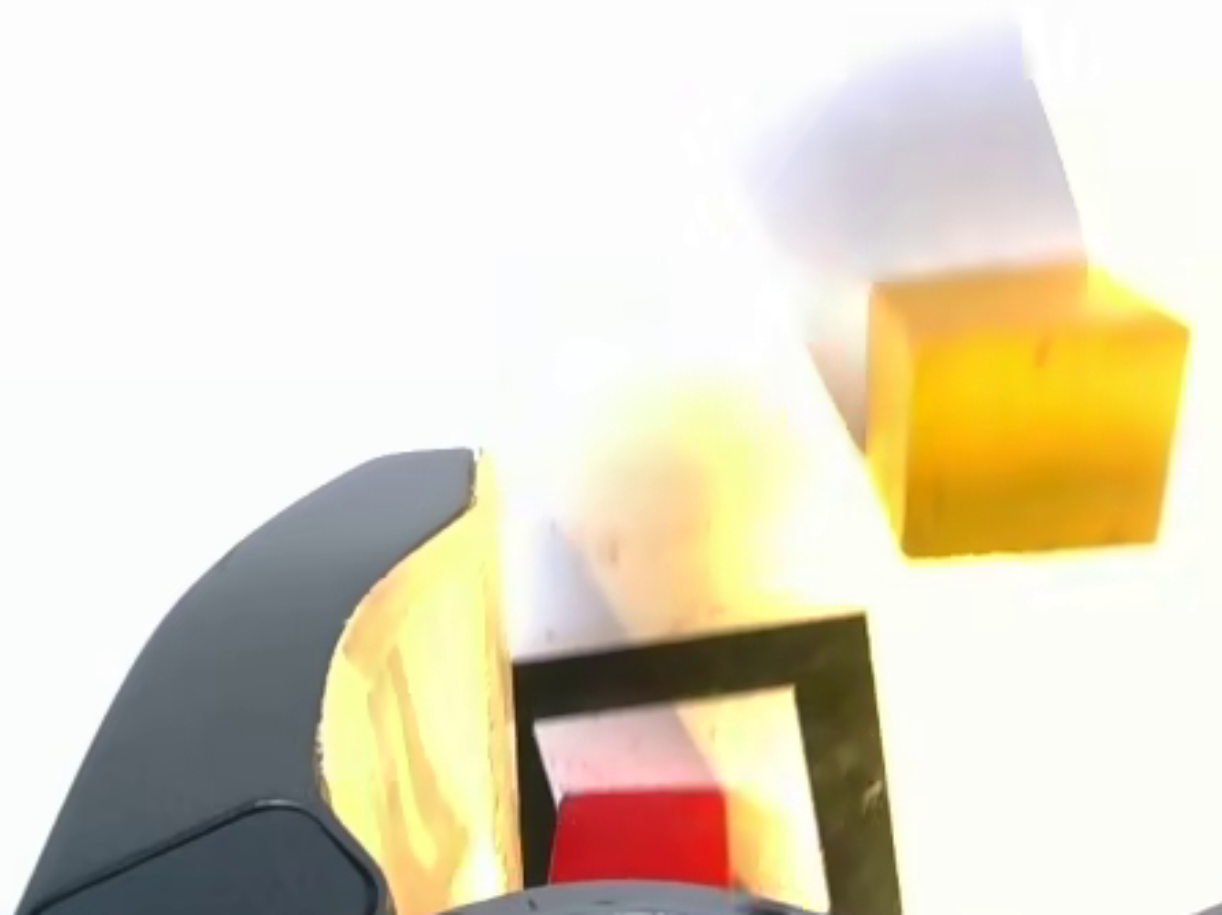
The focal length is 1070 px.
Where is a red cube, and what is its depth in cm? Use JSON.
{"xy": [639, 831], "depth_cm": 25.0}
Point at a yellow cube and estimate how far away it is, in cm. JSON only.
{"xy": [1023, 406], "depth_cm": 16.6}
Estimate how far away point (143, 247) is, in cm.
21.7
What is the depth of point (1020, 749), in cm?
24.0
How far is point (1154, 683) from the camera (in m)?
0.228
